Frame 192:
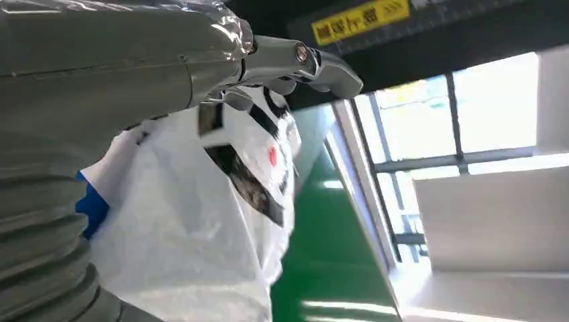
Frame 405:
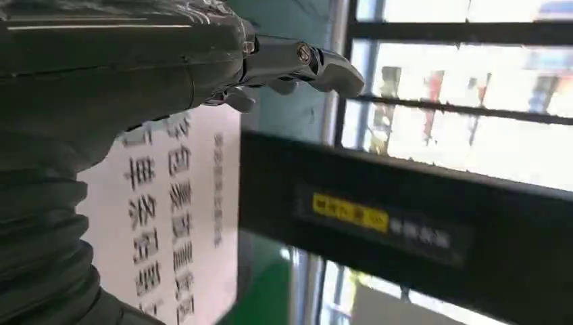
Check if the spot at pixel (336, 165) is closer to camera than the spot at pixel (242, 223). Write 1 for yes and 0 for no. 1
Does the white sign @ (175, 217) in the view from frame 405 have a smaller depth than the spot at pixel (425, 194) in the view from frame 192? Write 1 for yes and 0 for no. 1
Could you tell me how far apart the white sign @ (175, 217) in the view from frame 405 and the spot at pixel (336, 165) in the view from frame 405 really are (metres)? Around 0.193 m
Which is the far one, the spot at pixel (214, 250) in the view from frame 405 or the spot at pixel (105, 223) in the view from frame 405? The spot at pixel (214, 250) in the view from frame 405
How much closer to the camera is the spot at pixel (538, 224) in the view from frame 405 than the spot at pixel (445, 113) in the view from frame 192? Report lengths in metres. 1.532 m
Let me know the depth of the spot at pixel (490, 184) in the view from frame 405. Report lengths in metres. Around 0.271 m
